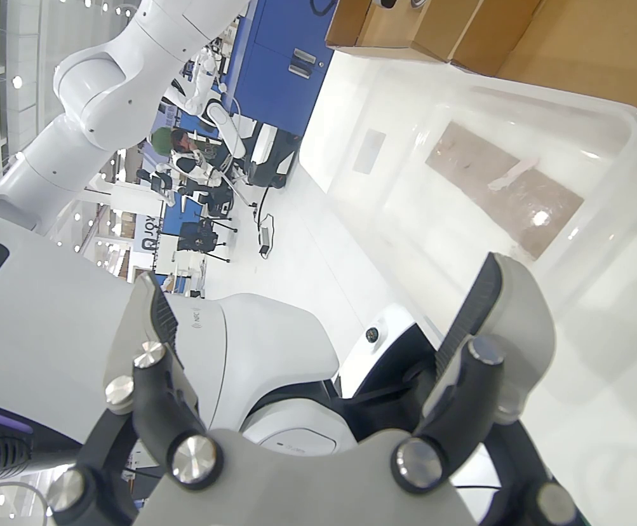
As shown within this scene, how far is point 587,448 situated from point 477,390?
259mm

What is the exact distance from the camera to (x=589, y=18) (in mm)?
255

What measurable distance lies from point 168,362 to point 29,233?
0.405m

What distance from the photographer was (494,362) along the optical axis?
76 mm

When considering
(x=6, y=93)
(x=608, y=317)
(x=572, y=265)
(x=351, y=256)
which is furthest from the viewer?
(x=6, y=93)

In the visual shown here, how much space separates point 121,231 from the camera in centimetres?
456.8

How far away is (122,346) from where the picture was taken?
0.086 meters

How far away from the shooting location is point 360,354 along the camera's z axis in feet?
3.394

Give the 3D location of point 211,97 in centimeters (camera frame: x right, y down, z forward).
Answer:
(-71.7, -114.1, 199.0)

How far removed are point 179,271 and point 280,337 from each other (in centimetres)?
380.2

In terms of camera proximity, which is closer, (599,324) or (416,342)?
(599,324)

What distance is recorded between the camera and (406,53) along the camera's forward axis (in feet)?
1.326

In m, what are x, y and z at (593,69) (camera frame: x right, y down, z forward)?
(0.240, -0.168, 0.253)

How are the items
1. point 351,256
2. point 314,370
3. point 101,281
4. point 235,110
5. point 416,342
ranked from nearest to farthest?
point 101,281 < point 314,370 < point 416,342 < point 235,110 < point 351,256

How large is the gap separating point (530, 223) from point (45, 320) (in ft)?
1.590

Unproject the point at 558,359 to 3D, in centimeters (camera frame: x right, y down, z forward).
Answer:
(20.2, 8.1, 25.7)

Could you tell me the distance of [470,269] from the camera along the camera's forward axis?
0.338 m

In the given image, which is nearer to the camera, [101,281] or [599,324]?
[599,324]

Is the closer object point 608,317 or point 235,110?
point 608,317

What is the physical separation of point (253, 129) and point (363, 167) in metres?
2.054

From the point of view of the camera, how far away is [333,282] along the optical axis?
5.867 feet

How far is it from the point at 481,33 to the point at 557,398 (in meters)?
0.350

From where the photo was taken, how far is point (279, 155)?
2373 mm
